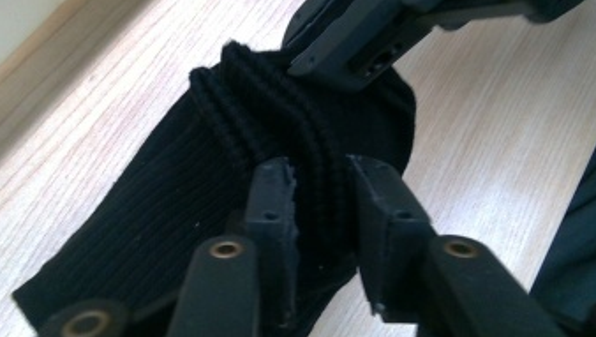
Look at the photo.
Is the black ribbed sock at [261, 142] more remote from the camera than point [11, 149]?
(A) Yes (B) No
(B) No
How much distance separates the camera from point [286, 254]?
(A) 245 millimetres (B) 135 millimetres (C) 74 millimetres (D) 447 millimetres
(C) 74 millimetres
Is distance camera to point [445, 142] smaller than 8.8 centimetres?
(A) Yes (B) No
(B) No
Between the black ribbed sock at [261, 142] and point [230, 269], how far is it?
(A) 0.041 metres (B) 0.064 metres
(A) 0.041 metres
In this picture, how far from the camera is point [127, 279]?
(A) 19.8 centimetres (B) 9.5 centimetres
(B) 9.5 centimetres
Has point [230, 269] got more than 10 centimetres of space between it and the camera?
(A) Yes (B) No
(B) No
